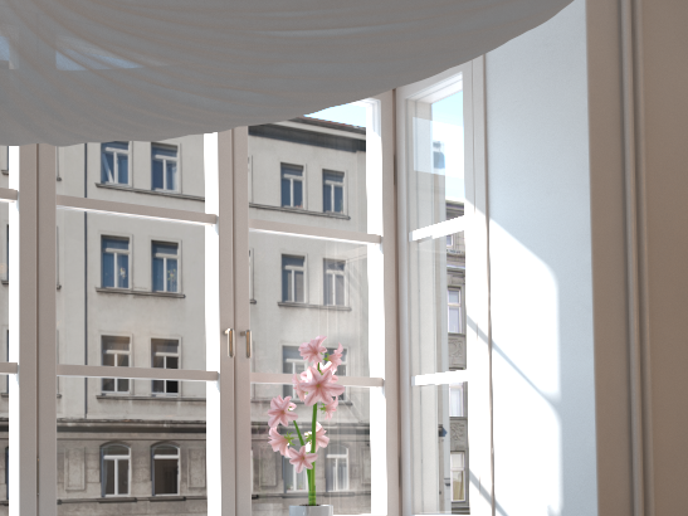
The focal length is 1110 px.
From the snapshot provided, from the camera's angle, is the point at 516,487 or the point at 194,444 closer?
the point at 516,487

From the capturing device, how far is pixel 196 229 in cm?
5393

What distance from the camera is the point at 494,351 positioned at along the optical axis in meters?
3.72

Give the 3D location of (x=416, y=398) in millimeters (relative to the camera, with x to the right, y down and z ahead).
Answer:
(1139, 2176, 17279)

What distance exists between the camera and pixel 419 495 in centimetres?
1689

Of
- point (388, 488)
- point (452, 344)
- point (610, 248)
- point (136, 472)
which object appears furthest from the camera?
point (452, 344)

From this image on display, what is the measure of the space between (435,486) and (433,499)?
356 millimetres

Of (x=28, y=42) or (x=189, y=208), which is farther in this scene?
(x=189, y=208)

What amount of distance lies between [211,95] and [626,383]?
8.18ft

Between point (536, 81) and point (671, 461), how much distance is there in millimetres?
1275

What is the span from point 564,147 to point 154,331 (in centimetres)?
5040

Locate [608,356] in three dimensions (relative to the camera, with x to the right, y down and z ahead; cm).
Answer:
(79, 30, 339)

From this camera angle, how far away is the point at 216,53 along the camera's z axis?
1087 millimetres

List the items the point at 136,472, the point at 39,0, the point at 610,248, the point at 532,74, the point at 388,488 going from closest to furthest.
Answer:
the point at 39,0, the point at 610,248, the point at 532,74, the point at 388,488, the point at 136,472

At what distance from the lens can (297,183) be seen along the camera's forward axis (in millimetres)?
54713

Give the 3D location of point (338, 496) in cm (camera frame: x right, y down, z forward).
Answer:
(-20, 1119, 5161)

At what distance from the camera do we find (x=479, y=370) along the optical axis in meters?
3.75

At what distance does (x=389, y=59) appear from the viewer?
1.17m

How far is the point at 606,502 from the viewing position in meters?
3.30

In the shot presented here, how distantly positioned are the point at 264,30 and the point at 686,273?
2868 mm

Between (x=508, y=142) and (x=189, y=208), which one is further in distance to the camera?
(x=189, y=208)

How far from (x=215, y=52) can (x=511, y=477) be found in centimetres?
274

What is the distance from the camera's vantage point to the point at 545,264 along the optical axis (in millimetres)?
3572
